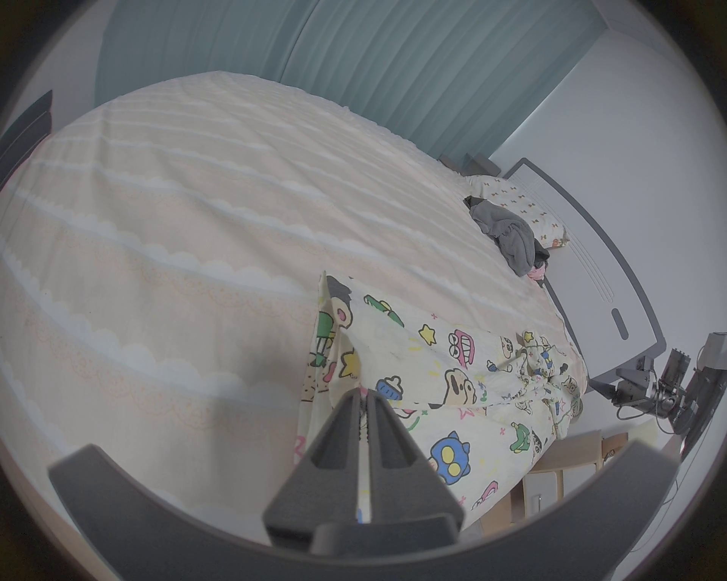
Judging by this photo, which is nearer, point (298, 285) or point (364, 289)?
point (298, 285)

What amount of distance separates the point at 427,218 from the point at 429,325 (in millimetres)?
251

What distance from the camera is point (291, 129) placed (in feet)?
1.071

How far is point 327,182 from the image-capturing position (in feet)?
0.868

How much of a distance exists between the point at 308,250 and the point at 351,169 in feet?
0.788

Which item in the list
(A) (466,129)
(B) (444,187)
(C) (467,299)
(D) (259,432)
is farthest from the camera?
(A) (466,129)

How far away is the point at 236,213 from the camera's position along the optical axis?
0.161 metres

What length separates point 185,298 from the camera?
0.341 feet

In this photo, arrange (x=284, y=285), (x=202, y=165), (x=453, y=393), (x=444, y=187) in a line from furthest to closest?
1. (x=444, y=187)
2. (x=202, y=165)
3. (x=284, y=285)
4. (x=453, y=393)

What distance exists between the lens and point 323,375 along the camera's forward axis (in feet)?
0.387

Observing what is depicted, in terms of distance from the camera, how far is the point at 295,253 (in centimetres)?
17.2

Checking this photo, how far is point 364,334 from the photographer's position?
116 mm

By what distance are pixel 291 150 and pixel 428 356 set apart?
35.6 cm

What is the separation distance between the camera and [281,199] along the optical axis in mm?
199

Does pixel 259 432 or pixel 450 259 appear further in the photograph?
pixel 450 259

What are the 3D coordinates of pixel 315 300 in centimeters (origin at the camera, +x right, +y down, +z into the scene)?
(-3.7, 0.8, 15.5)

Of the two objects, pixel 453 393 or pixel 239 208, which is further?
pixel 239 208

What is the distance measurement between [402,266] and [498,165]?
1748 mm

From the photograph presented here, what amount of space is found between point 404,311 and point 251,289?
135mm

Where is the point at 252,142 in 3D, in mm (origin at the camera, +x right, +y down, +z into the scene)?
(-171, -231, 237)

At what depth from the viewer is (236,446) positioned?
0.078 metres

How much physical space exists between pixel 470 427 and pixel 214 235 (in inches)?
10.42

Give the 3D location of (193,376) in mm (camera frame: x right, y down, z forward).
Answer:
(-97, 50, 86)
